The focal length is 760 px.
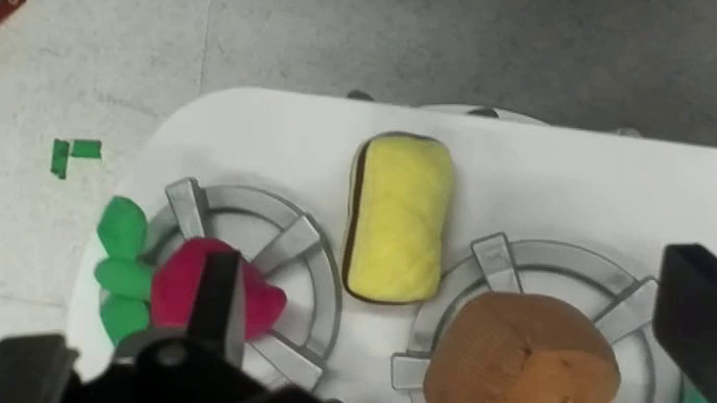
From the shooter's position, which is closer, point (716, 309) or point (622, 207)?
point (716, 309)

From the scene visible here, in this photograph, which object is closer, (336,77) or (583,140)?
(583,140)

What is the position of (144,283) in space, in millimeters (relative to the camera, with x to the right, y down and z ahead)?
(-119, 46, 419)

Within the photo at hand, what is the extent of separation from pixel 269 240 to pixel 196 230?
4.2 centimetres

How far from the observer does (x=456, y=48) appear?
87.9cm

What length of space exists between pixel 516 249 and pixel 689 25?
53.1 cm

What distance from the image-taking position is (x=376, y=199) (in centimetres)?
39.6

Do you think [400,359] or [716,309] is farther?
[400,359]

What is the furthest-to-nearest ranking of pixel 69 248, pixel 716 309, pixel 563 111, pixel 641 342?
pixel 69 248 > pixel 563 111 > pixel 641 342 > pixel 716 309

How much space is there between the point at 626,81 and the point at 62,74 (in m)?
0.70

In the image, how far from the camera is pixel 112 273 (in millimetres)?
420

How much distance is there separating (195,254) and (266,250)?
0.142 feet

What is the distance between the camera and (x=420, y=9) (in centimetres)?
89.0

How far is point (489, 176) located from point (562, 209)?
4.2 cm

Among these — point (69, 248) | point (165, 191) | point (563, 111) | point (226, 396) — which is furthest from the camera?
point (69, 248)

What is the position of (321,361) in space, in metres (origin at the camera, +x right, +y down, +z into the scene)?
(-0.022, 0.092, 0.439)

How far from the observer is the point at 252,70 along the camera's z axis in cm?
93.3

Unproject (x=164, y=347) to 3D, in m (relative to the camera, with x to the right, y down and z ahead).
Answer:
(-0.030, 0.022, 0.115)

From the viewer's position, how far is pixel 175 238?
45.1cm

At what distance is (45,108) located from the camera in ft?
3.26

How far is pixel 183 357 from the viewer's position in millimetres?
113

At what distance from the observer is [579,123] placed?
84.6 cm

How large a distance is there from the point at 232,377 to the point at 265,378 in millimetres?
354
